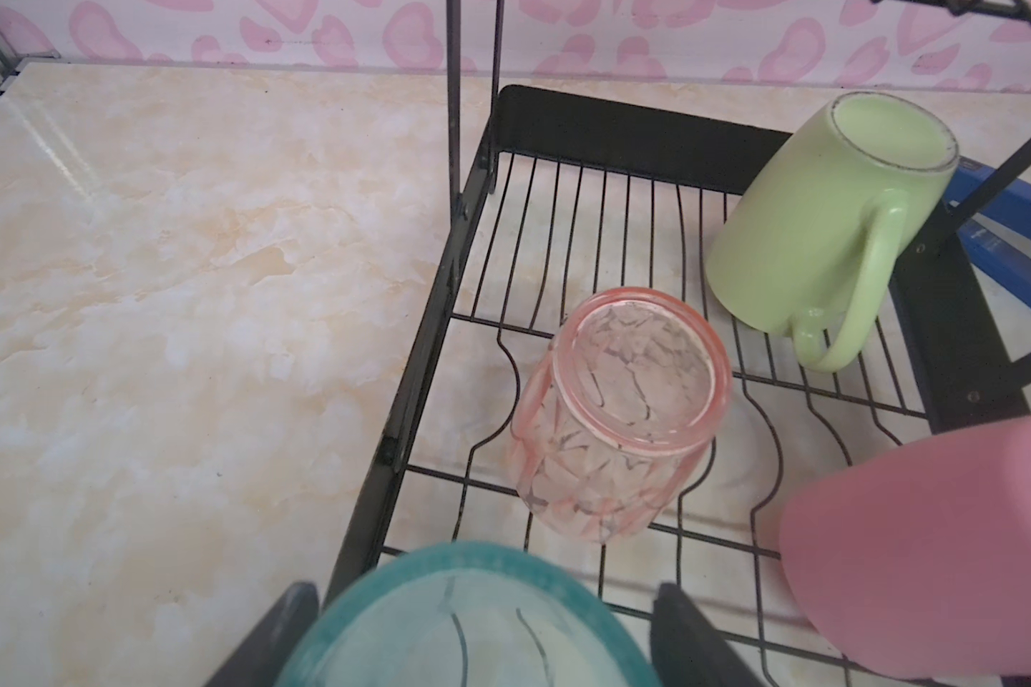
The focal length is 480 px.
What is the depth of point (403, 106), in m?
0.429
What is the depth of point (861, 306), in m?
0.223
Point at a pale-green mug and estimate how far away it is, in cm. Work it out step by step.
Pixel: (815, 229)
Opposite edges: (763, 167), (895, 259)
Size in pixels = sqrt((895 - 763)^2 + (259 - 167)^2) = 161 px
Real size ≈ 7.5 cm
Distance from the camera = focal length * real size / size in pixels = 480 * 7.5 / 161 = 22.4 cm
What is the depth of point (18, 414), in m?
0.273
